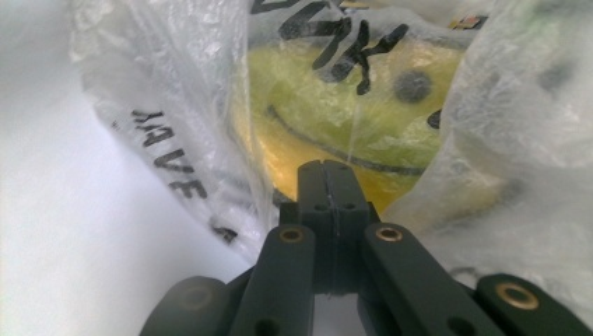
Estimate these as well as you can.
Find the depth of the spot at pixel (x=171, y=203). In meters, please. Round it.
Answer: 0.11 meters.
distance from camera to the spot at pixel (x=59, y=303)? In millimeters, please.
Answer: 109 millimeters.
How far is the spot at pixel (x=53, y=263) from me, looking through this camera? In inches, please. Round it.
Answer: 5 inches.
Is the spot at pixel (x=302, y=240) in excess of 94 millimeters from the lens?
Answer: No.
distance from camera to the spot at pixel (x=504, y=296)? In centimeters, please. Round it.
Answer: 5 centimeters.
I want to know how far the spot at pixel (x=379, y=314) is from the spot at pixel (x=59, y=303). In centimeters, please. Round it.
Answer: 11 centimeters.
